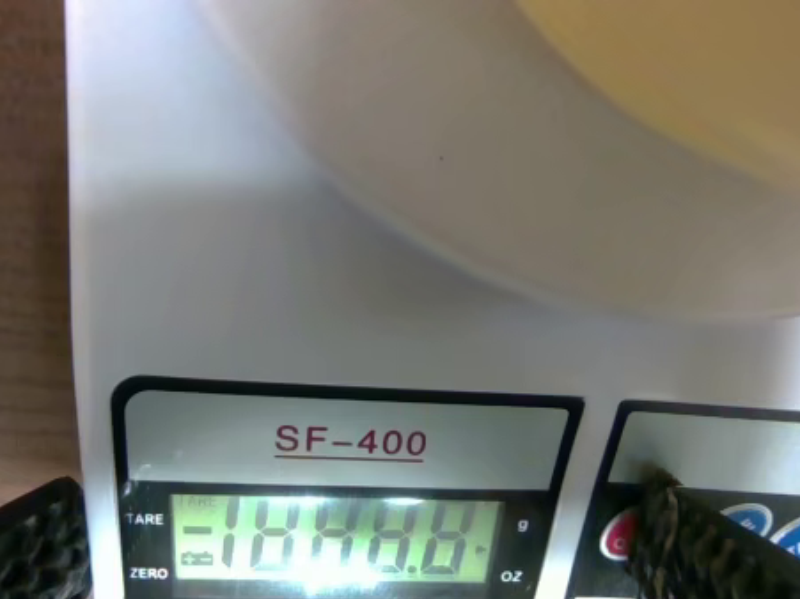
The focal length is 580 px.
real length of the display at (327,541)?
5.1 centimeters.
